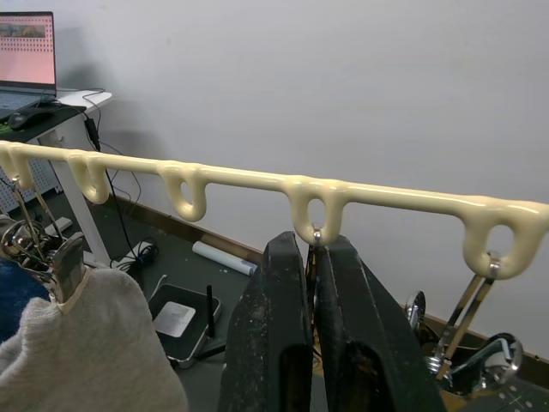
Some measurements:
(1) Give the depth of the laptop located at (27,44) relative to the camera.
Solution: About 99.9 centimeters
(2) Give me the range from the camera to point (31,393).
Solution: About 13.8 centimeters
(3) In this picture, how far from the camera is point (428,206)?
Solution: About 7.7 centimeters
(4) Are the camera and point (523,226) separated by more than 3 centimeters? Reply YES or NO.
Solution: YES
